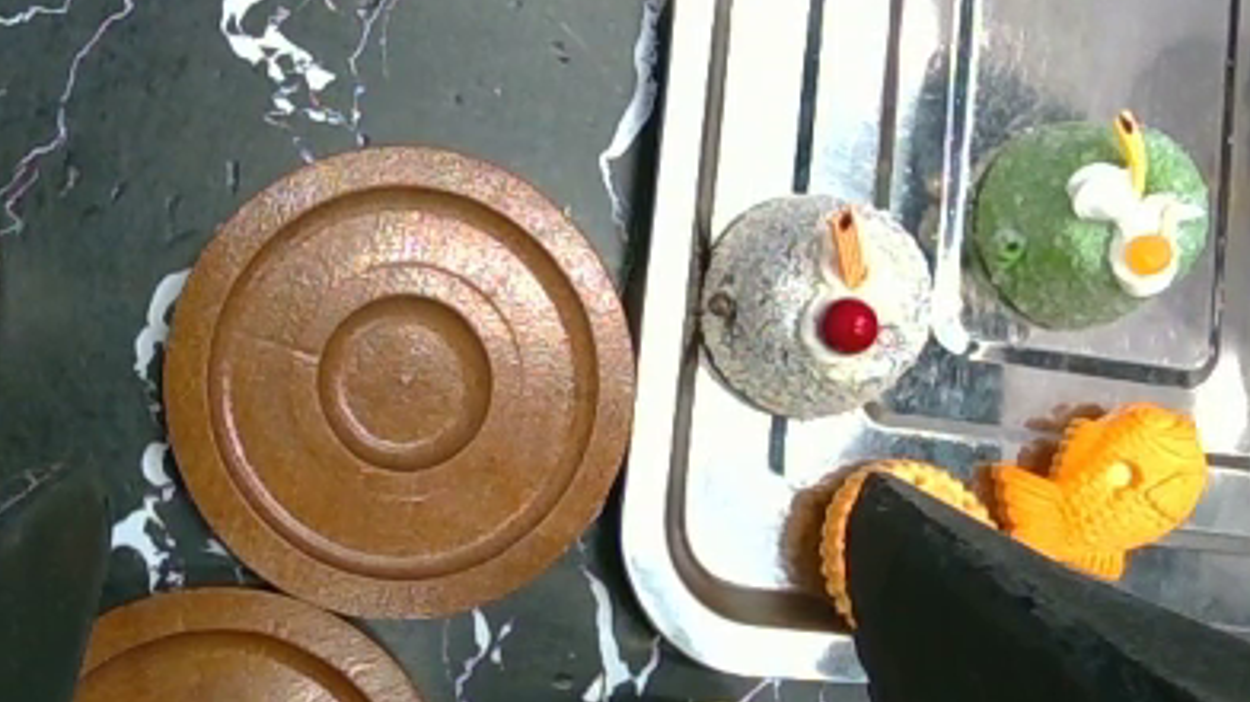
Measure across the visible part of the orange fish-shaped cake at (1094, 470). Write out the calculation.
Actual size ≈ 3.5 cm
Opposite edges: (1069, 424), (1136, 548)
Apparent size = √((1136 − 1069)² + (548 − 424)²) = 141 px
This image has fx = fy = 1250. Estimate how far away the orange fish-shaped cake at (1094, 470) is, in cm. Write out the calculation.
Distance from the camera = focal length × actual size ÷ apparent size = 1250 × 3.5 ÷ 141 = 31.0 cm
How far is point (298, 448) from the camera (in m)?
0.286
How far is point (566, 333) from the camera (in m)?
0.298
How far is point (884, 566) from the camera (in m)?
0.135
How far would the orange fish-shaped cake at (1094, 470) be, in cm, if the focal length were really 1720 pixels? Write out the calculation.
Distance from the camera = focal length × actual size ÷ apparent size = 1720 × 3.5 ÷ 141 = 42.7 cm
